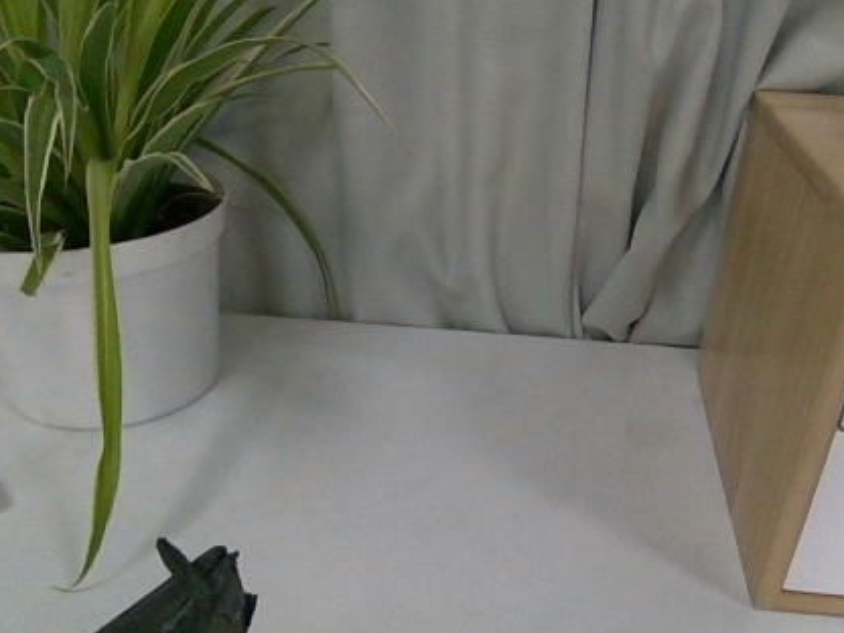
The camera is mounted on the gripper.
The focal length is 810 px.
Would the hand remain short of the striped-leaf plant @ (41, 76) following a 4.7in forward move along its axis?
yes

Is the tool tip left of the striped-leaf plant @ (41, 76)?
no

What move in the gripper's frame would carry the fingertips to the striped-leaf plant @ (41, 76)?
7.9in to the left / 1.1in up / 11.5in forward

